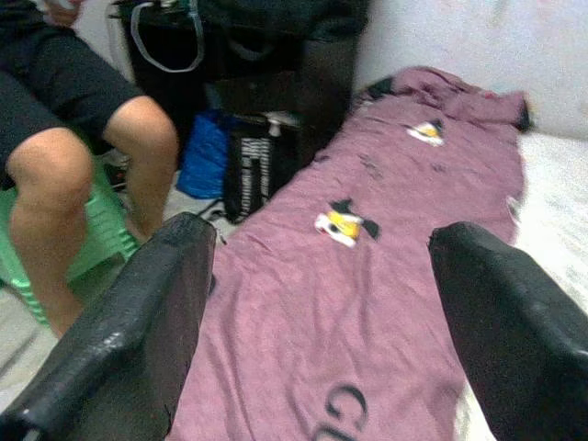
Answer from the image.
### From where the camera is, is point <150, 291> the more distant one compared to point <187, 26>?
No

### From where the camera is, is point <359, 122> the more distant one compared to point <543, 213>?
Yes

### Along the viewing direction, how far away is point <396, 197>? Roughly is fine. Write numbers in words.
Twenty-nine inches

